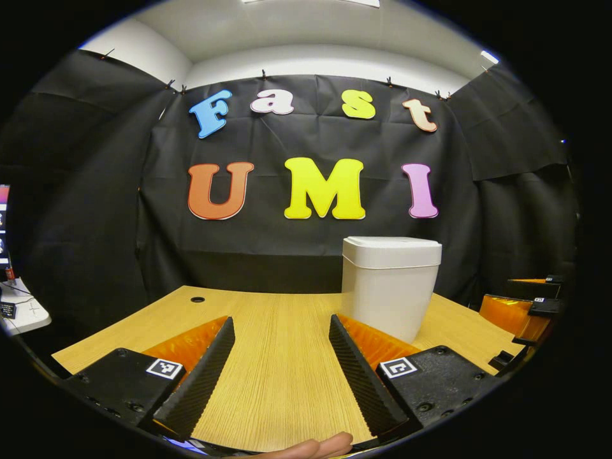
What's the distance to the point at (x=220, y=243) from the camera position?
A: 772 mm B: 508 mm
A
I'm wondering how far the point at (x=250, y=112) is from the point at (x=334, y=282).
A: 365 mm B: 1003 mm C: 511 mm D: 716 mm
B
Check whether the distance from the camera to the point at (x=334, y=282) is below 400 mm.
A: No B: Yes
A
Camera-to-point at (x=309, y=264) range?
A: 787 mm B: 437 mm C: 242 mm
A
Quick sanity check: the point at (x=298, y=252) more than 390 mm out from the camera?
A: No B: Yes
B
